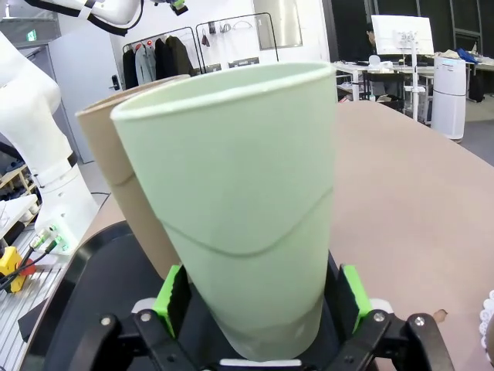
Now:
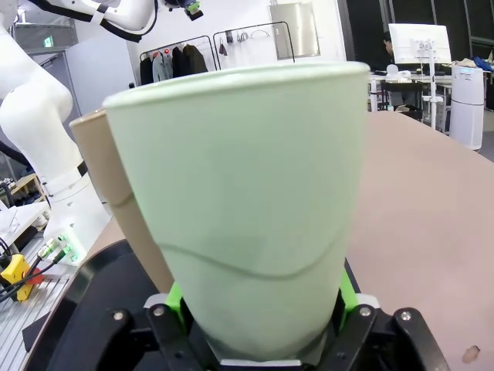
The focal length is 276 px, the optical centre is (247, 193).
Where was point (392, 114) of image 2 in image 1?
[373, 105]
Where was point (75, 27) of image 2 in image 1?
[58, 20]
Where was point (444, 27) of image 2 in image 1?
[427, 19]
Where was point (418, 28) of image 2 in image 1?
[401, 20]
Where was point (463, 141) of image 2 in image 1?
[444, 131]
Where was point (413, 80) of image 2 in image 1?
[395, 71]
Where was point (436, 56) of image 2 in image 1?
[418, 47]
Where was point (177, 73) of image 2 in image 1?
[160, 64]
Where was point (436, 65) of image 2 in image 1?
[418, 56]
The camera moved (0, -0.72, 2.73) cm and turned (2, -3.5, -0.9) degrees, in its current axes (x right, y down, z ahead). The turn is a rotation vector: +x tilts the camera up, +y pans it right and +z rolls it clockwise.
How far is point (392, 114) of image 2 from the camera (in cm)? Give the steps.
Match in image 1: (373, 105)
Lens distortion: too large to triangulate
Depth by eye ~ 57.6 cm
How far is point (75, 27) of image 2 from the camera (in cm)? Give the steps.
Match in image 1: (58, 20)
Lens distortion: too large to triangulate
Depth by eye ~ 332.0 cm
